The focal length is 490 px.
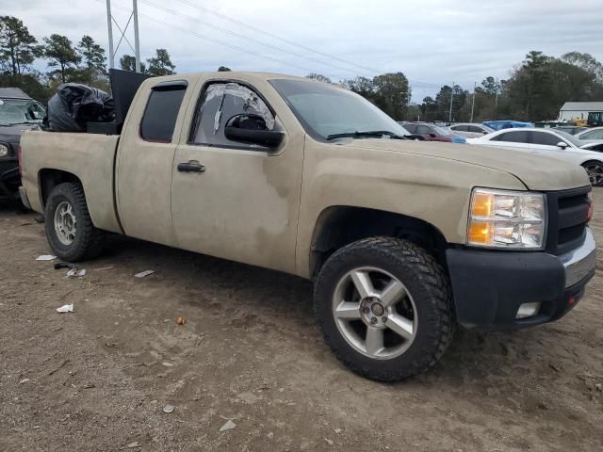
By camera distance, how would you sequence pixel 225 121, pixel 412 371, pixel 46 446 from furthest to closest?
pixel 225 121 → pixel 412 371 → pixel 46 446

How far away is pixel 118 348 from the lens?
335cm

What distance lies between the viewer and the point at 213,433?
248 cm

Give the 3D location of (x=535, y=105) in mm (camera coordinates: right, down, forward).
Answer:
(37694, -19340, 79312)

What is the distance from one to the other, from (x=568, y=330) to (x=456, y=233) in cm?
187

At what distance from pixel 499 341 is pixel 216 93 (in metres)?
2.83

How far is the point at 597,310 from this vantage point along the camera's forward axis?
4148 millimetres

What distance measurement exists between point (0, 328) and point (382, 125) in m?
3.29

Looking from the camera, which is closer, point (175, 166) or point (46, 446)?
point (46, 446)

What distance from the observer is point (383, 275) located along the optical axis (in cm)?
295

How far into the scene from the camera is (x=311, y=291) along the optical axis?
457cm

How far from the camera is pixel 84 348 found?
131 inches

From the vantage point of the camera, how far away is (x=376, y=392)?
2871mm

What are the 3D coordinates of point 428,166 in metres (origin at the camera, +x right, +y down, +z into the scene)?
(0.70, -0.33, 2.71)

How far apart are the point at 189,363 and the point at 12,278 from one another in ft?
8.60

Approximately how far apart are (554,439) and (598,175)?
12673 mm

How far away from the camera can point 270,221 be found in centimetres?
334

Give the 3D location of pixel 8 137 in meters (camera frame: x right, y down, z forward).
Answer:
(-4.41, -1.33, 7.43)

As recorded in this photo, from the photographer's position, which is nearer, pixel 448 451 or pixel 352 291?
pixel 448 451

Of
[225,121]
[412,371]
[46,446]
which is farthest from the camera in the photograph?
[225,121]

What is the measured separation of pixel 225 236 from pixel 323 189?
3.07 ft

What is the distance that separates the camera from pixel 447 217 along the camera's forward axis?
260 cm

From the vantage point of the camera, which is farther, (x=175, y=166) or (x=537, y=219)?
(x=175, y=166)
